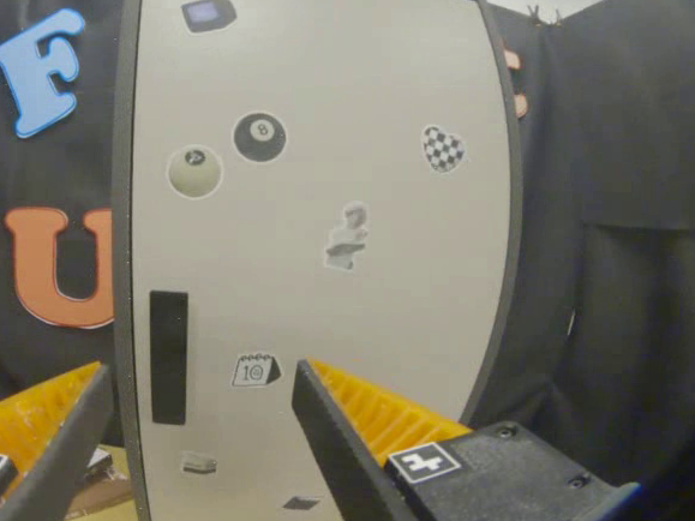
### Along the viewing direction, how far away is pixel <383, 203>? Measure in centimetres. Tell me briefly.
34.8 cm.

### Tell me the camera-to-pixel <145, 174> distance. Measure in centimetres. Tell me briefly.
Roughly 28.9 cm from the viewpoint.

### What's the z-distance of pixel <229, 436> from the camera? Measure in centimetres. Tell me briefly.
Around 35.7 cm.

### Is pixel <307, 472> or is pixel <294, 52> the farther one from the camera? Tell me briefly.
Farther: pixel <307, 472>

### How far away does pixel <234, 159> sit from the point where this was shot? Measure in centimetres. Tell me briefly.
It's about 30.8 cm away.

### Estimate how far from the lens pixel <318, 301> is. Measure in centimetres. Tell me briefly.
Approximately 34.8 cm.

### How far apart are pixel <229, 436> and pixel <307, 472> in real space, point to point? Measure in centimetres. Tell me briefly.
~11.2 cm

